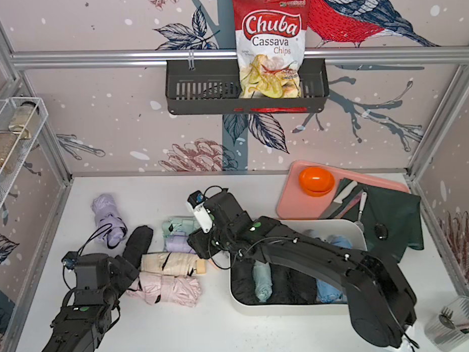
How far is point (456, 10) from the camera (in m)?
0.887
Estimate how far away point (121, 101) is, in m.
1.087
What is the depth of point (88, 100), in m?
1.078
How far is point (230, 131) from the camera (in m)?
1.180
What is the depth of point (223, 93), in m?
1.069
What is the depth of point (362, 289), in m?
0.515
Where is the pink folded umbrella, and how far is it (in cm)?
(155, 289), 90.8 cm
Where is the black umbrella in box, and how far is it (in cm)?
(242, 272), 92.6 cm
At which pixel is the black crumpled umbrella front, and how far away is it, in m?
(303, 285), 0.911 m
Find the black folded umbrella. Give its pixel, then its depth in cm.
(283, 278), 92.4 cm
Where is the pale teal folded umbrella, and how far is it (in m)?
(264, 285), 0.896 m
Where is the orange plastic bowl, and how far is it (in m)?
(313, 182), 1.150 m
